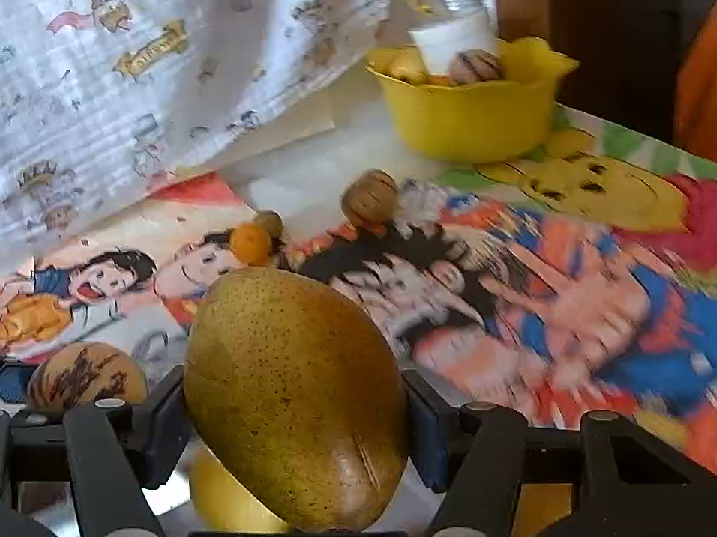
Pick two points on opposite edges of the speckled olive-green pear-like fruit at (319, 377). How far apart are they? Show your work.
Real size ≈ 4.4 cm
Edges: (227, 469), (373, 324)
Size in the image = √((373 − 227)² + (469 − 324)²) = 206 px
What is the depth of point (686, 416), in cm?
24.0
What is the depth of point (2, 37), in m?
0.369
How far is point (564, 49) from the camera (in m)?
0.609
